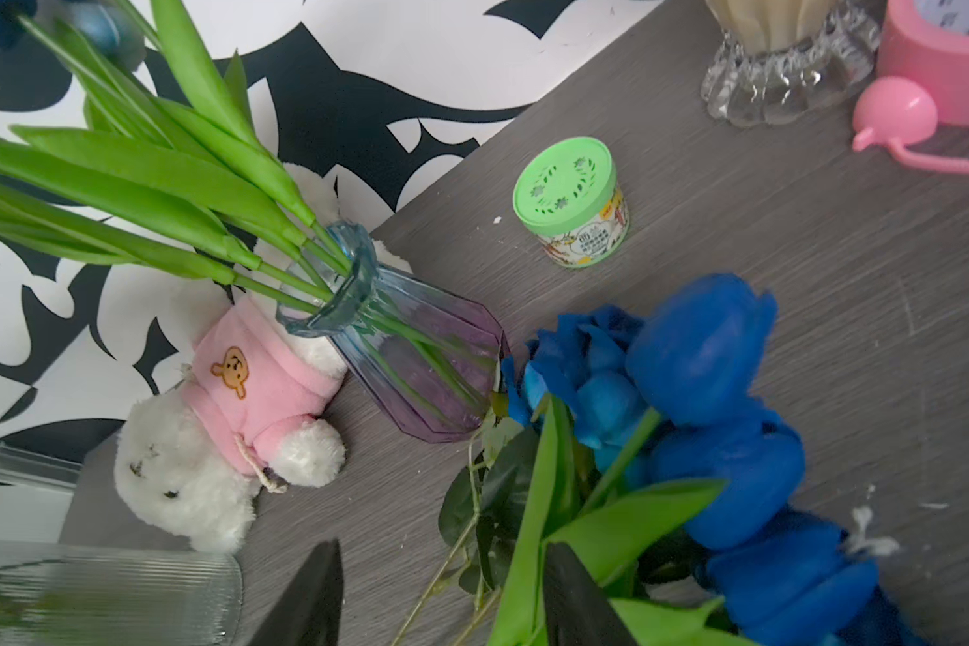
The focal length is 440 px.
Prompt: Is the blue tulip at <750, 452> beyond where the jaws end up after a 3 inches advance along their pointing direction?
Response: nope

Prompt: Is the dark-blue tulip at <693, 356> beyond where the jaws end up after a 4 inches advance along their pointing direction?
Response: nope

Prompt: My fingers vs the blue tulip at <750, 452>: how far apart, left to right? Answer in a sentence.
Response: The arm's lateral step to align the jaws with the blue tulip at <750, 452> is 0.085 meters right.

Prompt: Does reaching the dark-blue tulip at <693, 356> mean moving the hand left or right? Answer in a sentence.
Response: Measured against the claw, the dark-blue tulip at <693, 356> lies right.

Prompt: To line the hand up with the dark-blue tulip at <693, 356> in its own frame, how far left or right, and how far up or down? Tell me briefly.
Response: Shift 0.066 meters right and 0.021 meters up.

